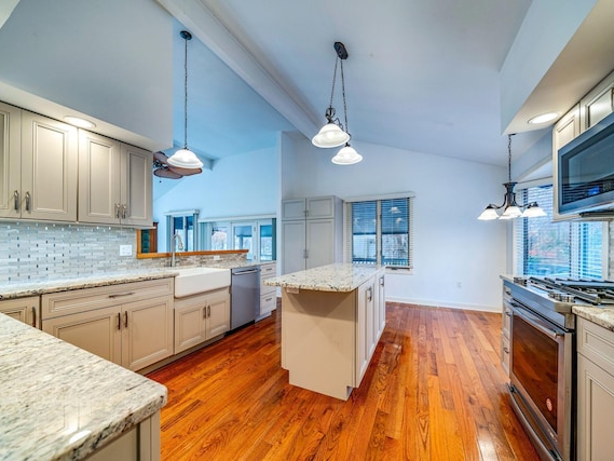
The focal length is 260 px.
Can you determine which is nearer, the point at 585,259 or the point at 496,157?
the point at 585,259

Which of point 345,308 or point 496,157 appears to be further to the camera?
point 496,157

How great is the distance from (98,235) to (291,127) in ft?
12.7

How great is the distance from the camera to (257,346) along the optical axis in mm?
2851

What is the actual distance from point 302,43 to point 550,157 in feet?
9.10

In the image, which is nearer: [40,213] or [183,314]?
[40,213]

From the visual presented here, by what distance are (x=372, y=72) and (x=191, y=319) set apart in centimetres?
302

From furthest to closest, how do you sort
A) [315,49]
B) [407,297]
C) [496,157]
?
[407,297] → [496,157] → [315,49]

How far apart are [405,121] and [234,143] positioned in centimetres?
370

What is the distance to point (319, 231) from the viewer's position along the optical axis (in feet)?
15.9

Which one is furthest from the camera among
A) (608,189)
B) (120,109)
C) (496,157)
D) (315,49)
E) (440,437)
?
(496,157)

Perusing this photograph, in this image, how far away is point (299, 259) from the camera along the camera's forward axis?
16.5ft

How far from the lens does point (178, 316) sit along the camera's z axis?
7.99ft

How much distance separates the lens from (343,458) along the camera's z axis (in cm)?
144

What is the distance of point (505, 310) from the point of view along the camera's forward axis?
2167 millimetres

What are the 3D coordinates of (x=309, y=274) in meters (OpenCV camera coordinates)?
(0.01, 0.39, 2.28)

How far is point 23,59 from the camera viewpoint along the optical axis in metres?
1.57

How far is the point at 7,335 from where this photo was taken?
0.82 m

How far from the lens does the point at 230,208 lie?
20.9 ft

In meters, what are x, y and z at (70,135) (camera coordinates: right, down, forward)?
(-1.88, -0.75, 1.98)

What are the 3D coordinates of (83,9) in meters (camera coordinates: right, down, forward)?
(-1.64, -1.62, 1.83)

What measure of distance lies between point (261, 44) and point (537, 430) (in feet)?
12.4

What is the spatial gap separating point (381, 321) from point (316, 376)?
124cm
